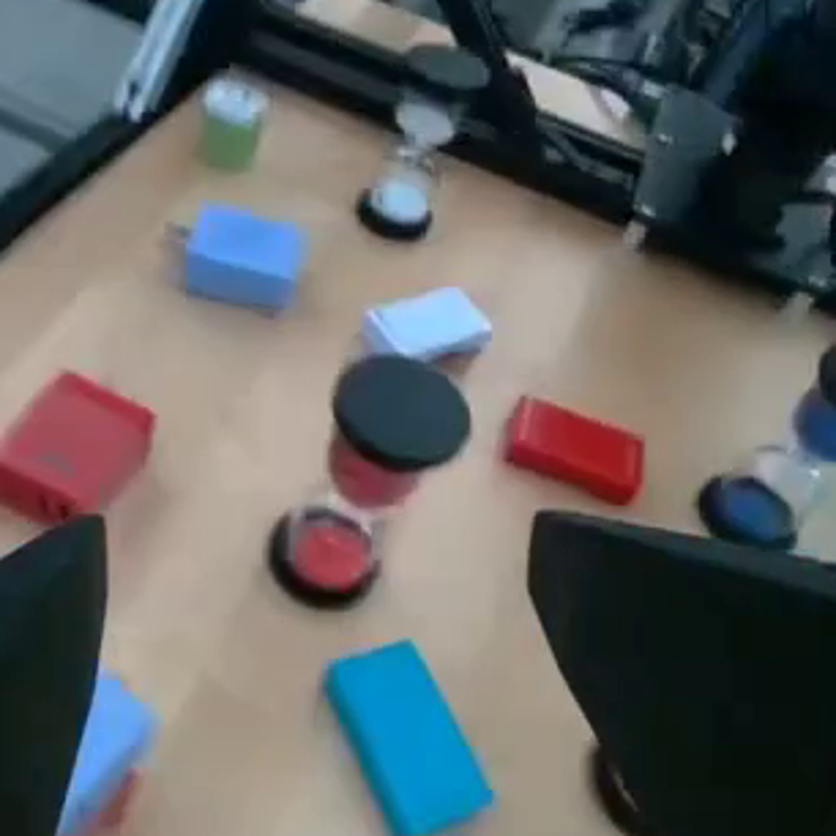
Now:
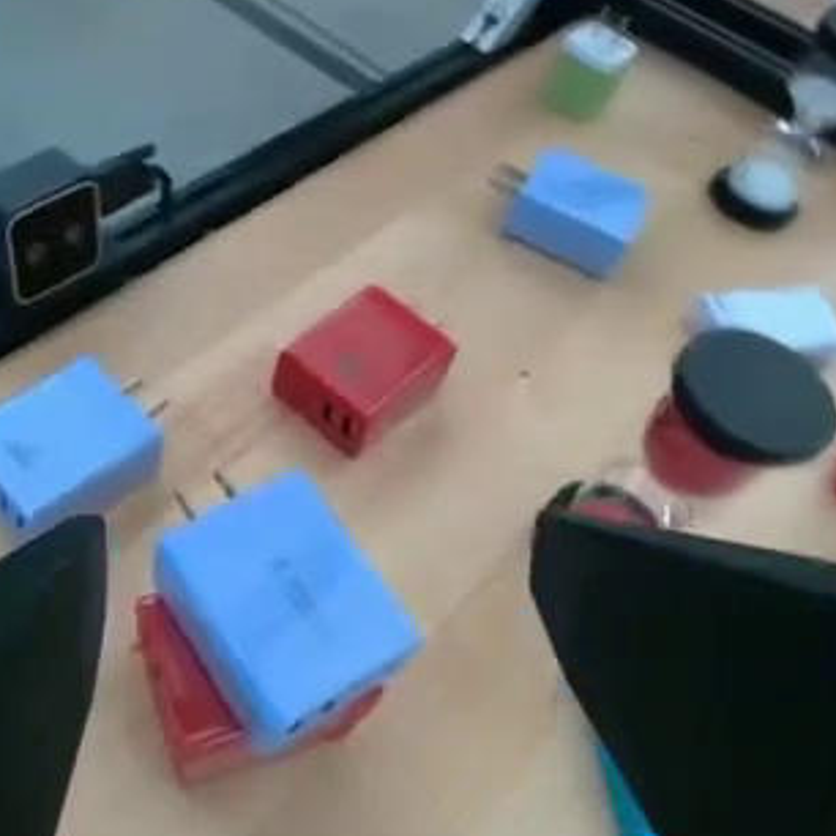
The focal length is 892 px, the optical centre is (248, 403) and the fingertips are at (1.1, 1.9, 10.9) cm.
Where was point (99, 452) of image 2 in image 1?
out of view
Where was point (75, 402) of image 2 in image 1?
out of view
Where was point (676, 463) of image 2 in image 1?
[357, 482]
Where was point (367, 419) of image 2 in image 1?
[83, 505]
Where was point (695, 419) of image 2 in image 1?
[360, 445]
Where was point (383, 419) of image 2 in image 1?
[98, 501]
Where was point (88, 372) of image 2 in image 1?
out of view
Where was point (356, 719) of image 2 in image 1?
[124, 806]
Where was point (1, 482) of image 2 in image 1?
out of view
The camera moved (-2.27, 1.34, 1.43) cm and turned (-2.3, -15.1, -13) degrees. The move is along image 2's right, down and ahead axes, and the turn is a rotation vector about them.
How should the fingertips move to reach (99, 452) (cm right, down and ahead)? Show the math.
Same point in image 1: out of view, so can't triangulate
Depth ≈ 29.6 cm
Right of the camera = (x - centre x) × depth / focal length = (99 - 248) × 29.6 / 892 = -4.9 cm
Down from the camera = (y - centre y) × depth / focal length = (452 - 403) × 29.6 / 892 = 1.6 cm
Offset = (right, down, depth) - fingertips = (-4.9, 1.6, 29.6) - (1.1, 1.9, 10.9) = (-6.0, -0.3, 18.7) cm
Would the fingertips close on that exact spot? no
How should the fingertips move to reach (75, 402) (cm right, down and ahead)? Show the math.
Same point in image 1: out of view, so can't triangulate
Depth ≈ 30.6 cm
Right of the camera = (x - centre x) × depth / focal length = (75 - 248) × 30.6 / 892 = -5.9 cm
Down from the camera = (y - centre y) × depth / focal length = (402 - 403) × 30.6 / 892 = 0.0 cm
Offset = (right, down, depth) - fingertips = (-5.9, 0.0, 30.6) - (1.1, 1.9, 10.9) = (-7.0, -1.9, 19.7) cm
Would the fingertips close on that exact spot? no
